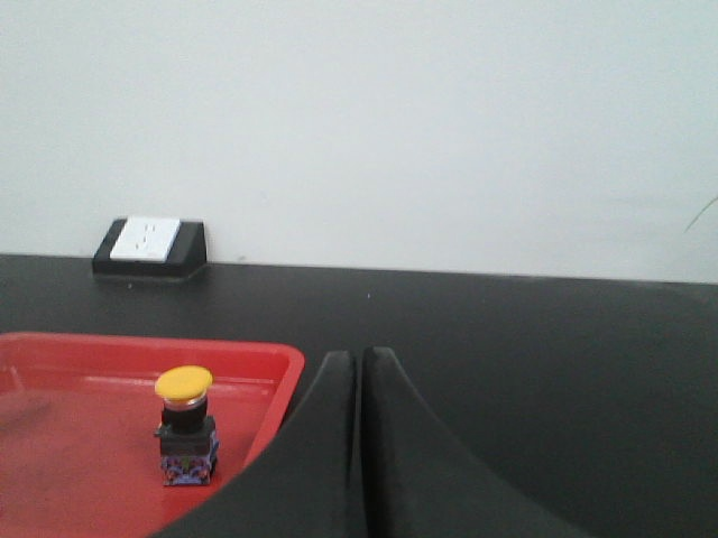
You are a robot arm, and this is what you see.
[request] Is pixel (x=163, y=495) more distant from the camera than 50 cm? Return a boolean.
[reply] False
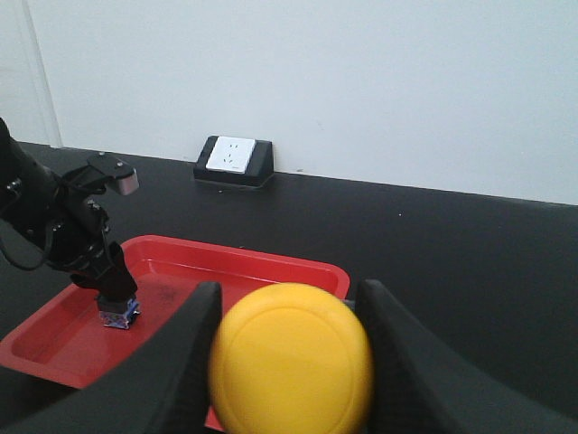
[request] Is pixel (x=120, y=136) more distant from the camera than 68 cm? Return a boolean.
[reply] True
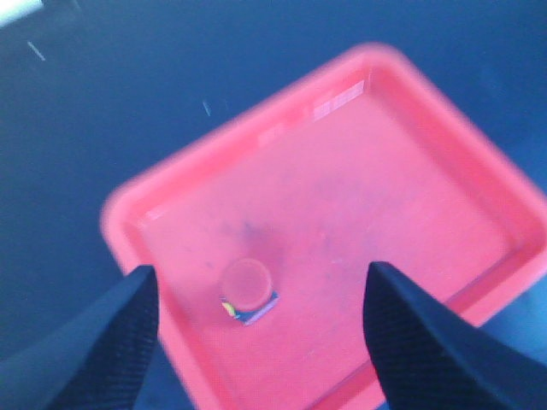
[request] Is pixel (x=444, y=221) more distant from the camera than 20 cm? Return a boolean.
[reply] True
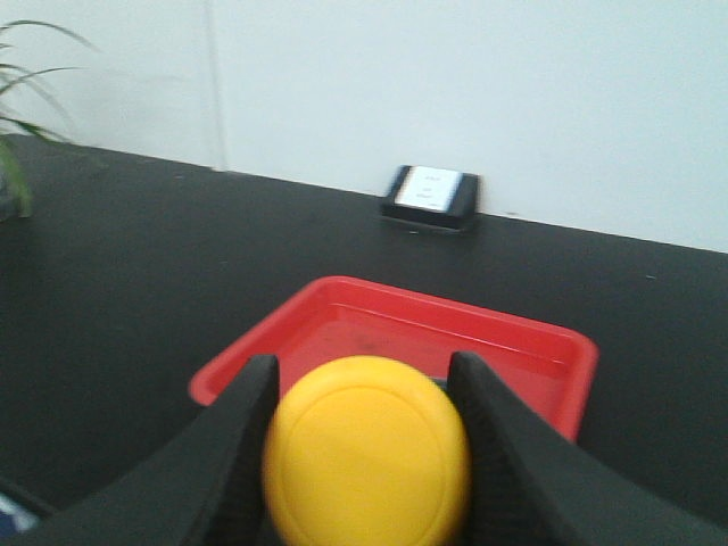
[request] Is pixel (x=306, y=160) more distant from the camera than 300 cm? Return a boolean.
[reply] False
